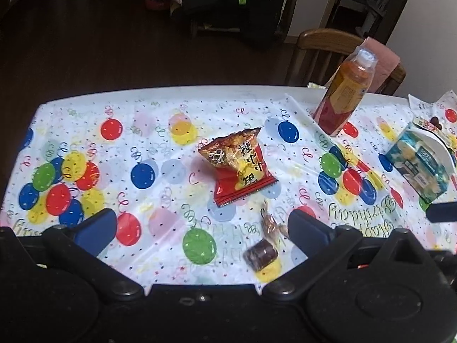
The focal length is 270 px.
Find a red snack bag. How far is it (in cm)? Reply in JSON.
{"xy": [236, 155], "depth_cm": 36.7}
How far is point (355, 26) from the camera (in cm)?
266.7
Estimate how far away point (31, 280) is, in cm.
5.4
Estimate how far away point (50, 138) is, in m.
0.420
